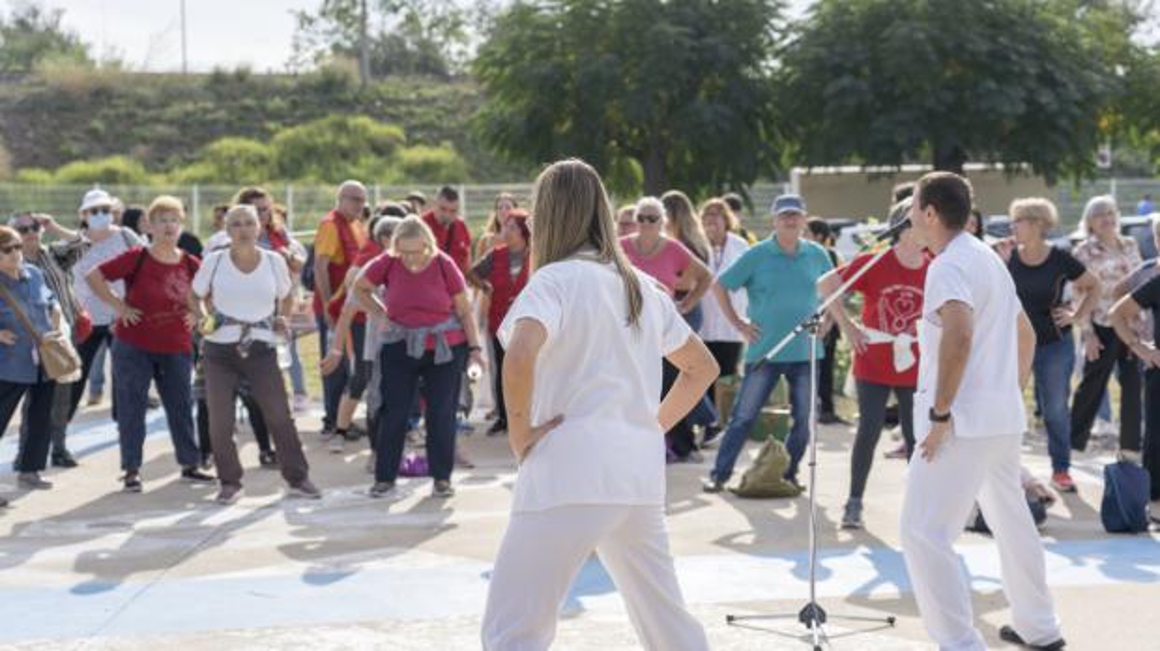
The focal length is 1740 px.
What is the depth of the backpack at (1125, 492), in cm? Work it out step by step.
Edges: (1124, 459), (1124, 533)
Real span: about 39.8 cm
Span in the image = 533 - 459 = 74 px
Depth = focal length * real span / span in the image = 1740 * 39.8 / 74 = 935.8 cm
